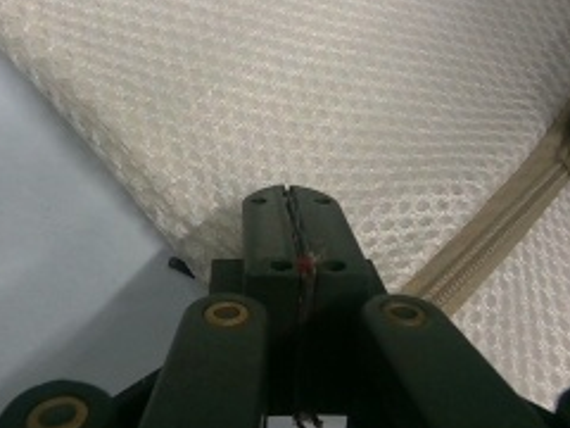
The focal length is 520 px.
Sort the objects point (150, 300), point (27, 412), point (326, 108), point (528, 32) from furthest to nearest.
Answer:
point (528, 32) → point (326, 108) → point (150, 300) → point (27, 412)

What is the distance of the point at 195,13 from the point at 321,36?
0.105 feet

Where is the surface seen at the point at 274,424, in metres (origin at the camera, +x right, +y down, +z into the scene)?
(-0.002, 0.042, 0.102)

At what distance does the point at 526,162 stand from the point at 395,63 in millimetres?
42

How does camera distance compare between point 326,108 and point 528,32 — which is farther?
point 528,32

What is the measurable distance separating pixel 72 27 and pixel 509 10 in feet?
0.40

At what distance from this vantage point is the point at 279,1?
5.15 inches

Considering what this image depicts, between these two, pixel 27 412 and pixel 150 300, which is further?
pixel 150 300

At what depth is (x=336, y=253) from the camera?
79 millimetres

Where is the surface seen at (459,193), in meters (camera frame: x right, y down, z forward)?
(0.041, -0.005, 0.127)

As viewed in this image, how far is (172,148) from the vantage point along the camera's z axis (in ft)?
0.36

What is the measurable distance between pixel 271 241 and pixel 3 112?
66 mm

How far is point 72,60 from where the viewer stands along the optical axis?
0.11 meters

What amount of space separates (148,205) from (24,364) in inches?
1.49

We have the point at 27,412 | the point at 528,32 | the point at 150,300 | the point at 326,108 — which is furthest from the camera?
the point at 528,32

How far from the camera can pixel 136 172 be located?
0.343ft

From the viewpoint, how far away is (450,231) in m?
0.12

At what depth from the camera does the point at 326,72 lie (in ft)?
0.42

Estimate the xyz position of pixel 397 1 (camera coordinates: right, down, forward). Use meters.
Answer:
(0.030, -0.058, 0.144)

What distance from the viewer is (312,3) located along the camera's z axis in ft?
0.44

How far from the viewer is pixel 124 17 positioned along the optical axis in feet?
0.38

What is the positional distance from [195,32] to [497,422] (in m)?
0.10

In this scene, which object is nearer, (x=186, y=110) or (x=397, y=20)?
(x=186, y=110)
